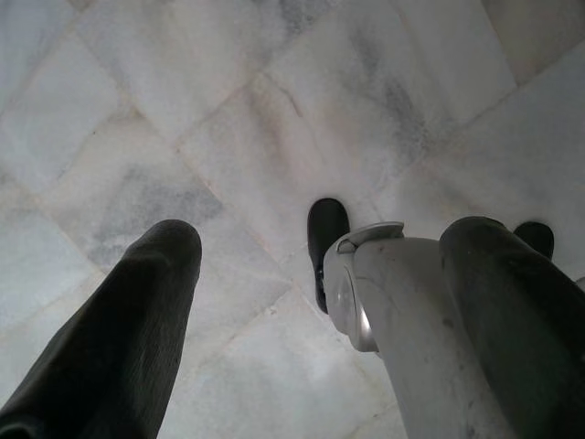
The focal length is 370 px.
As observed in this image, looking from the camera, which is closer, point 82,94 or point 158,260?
point 158,260

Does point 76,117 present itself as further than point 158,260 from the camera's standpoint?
Yes

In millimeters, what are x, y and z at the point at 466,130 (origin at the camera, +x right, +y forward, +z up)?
(270, 583, 139)

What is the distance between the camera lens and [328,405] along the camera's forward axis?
62.9cm

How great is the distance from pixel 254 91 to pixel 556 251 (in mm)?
547

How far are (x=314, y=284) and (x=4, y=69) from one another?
620 millimetres

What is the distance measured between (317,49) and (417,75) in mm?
161

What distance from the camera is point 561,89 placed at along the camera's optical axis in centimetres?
57.2

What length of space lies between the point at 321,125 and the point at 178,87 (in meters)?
0.238

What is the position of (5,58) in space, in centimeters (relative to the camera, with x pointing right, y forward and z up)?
(-47.5, 60.3, 26.1)

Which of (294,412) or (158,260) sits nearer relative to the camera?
(158,260)

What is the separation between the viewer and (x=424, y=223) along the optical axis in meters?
0.598

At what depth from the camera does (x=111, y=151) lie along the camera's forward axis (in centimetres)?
61.0

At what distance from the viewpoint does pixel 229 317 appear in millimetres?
624

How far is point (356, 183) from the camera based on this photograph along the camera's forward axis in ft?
1.959

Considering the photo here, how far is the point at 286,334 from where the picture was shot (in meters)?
0.621

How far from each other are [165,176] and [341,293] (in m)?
0.427

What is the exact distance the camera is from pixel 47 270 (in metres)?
0.636

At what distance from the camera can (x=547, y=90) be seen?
0.574m

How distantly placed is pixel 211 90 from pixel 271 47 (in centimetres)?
11.7

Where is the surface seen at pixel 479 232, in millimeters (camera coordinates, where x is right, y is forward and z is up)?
(44, 89, -3)
